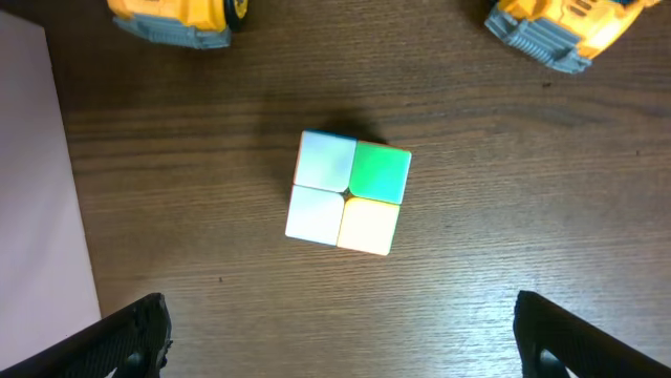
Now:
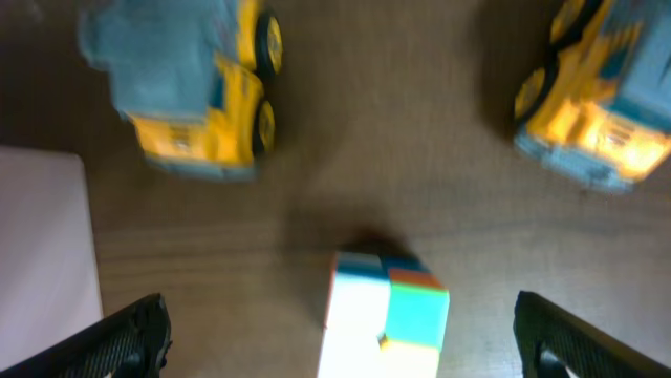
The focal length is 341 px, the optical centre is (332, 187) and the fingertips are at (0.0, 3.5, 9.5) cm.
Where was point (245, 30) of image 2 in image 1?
out of view
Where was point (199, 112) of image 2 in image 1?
out of view
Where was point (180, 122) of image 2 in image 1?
out of view
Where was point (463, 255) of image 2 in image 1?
[429, 142]
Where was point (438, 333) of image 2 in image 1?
[399, 190]
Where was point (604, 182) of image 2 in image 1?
[564, 64]
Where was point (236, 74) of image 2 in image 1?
out of view
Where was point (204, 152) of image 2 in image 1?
[176, 11]
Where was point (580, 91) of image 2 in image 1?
out of view
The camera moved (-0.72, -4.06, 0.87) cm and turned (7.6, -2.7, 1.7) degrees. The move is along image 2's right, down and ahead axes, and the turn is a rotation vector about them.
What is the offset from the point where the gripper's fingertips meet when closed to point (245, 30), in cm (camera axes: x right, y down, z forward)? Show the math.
Match in image 1: out of view, so can't triangulate
Depth ≈ 15.8 cm
Right of the camera = (x - centre x) * depth / focal length = (245 - 332) * 15.8 / 341 = -4.0 cm
Down from the camera = (y - centre y) * depth / focal length = (30 - 187) * 15.8 / 341 = -7.3 cm
Offset = (right, down, depth) - fingertips = (-4.0, -7.3, 15.8) - (0.0, 3.5, 9.5) = (-4.0, -10.8, 6.3) cm
Would the fingertips close on that exact spot? no
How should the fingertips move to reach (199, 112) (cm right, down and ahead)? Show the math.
Match in image 1: out of view, so can't triangulate
Depth ≈ 13.3 cm
Right of the camera = (x - centre x) * depth / focal length = (199 - 332) * 13.3 / 341 = -5.2 cm
Down from the camera = (y - centre y) * depth / focal length = (112 - 187) * 13.3 / 341 = -2.9 cm
Offset = (right, down, depth) - fingertips = (-5.2, -2.9, 13.3) - (0.0, 3.5, 9.5) = (-5.2, -6.4, 3.8) cm
Would the fingertips close on that exact spot? no
